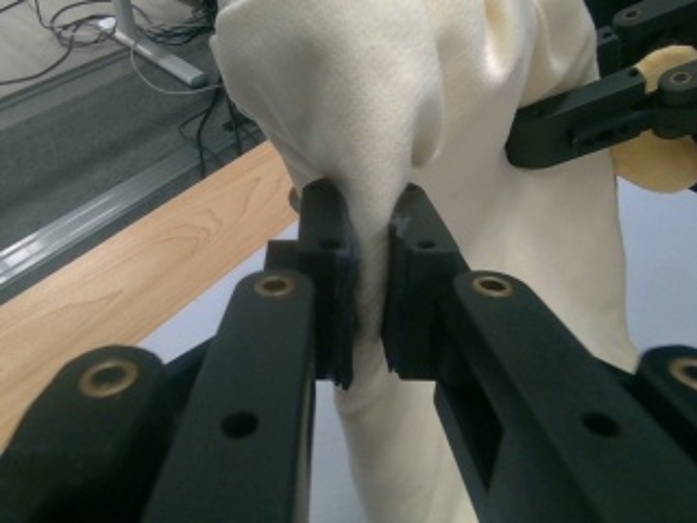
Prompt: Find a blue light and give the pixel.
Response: I don't see any blue light in this image.

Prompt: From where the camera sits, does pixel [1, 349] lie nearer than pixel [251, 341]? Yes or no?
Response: no

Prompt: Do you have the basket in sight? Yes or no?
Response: no

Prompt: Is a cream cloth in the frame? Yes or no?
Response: yes

